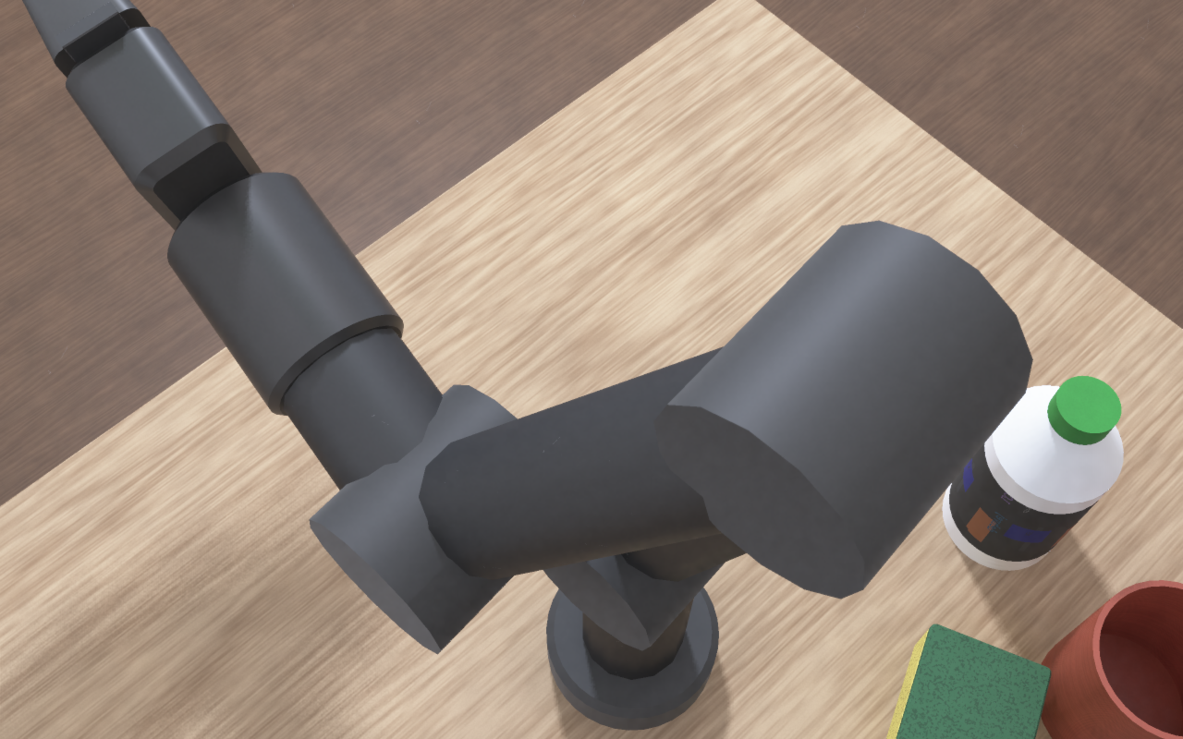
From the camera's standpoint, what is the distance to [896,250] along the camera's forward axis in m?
0.320

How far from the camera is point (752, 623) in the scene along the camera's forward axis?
26.91 inches

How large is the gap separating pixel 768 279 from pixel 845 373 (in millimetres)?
491

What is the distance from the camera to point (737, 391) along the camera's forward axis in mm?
304

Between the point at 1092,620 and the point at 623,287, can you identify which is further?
the point at 623,287

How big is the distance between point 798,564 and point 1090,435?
31.0cm

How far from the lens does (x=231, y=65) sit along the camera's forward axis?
5.856ft

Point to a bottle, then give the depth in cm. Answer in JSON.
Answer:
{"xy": [1036, 474], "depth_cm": 60.9}

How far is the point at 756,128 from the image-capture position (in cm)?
84.2

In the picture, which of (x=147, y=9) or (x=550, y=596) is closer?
(x=550, y=596)

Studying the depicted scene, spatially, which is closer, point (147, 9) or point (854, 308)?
point (854, 308)

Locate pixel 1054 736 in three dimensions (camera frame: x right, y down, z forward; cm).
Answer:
(23.9, 19.0, 65.3)

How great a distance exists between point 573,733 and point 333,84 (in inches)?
51.53

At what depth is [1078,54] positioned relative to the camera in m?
1.806

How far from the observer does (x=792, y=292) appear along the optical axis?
1.070 ft

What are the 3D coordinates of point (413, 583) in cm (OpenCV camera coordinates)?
(-6.0, 7.2, 42.8)

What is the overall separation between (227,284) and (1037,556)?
1.487 ft

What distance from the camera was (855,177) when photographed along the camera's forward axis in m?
0.824
